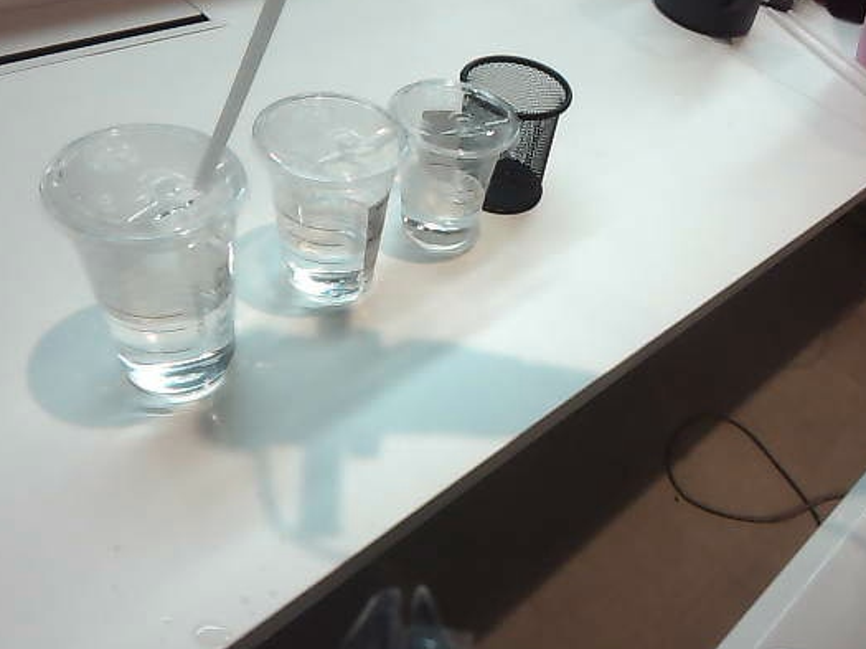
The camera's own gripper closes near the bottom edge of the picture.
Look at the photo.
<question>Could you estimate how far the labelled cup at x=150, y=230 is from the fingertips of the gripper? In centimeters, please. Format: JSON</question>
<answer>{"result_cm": 31.6}</answer>
